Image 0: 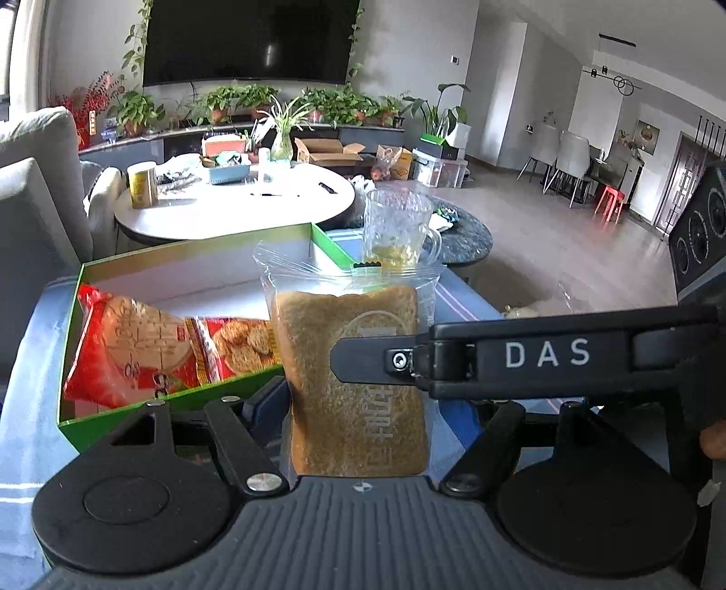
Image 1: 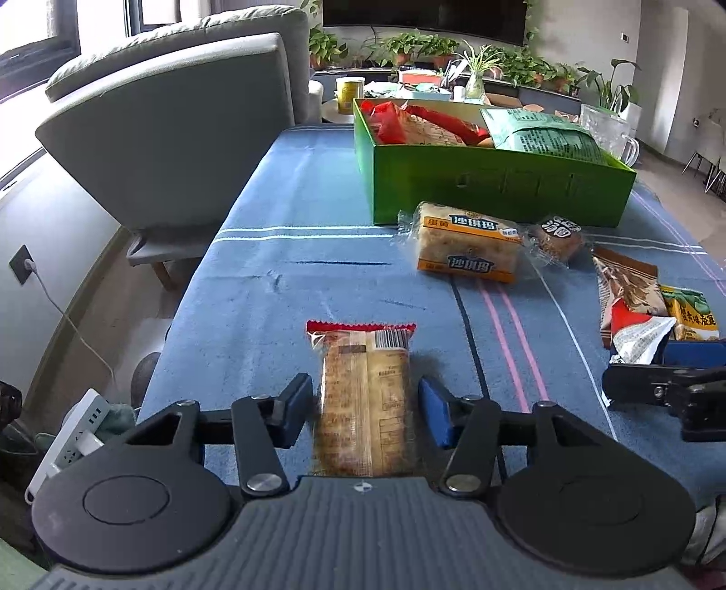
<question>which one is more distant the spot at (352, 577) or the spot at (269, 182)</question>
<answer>The spot at (269, 182)</answer>
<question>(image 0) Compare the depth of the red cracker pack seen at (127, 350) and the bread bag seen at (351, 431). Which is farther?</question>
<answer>The red cracker pack</answer>
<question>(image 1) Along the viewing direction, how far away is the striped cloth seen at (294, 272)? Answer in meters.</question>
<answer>0.23 metres</answer>
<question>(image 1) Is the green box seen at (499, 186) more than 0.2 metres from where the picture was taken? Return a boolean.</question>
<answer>True</answer>
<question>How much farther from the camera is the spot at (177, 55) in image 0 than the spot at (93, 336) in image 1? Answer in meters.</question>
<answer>0.75 metres</answer>
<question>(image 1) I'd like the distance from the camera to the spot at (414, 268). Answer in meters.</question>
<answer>0.23 metres</answer>
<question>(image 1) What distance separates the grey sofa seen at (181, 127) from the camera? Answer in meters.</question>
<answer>0.51 metres</answer>
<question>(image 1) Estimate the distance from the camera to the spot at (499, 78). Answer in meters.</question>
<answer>2.02 metres</answer>
